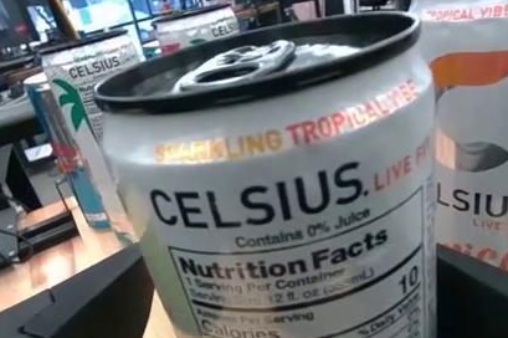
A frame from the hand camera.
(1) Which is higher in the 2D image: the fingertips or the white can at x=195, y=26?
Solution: In the 2D image, the white can at x=195, y=26 appears higher than the fingertips.
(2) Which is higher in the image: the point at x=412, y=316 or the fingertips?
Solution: In the image, the fingertips appear higher than the point at x=412, y=316.
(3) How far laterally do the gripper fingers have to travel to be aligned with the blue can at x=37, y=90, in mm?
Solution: My estimate is 166 millimeters left.
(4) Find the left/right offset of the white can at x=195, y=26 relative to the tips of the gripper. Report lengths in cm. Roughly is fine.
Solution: Just about 4 centimeters left.
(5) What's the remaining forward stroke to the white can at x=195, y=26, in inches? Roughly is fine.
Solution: Close to 7 inches.
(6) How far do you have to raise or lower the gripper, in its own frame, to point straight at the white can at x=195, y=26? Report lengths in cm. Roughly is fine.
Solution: Move 6 centimeters up.
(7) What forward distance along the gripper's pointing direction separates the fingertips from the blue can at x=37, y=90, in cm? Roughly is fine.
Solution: Roughly 20 centimeters ahead of the tips.
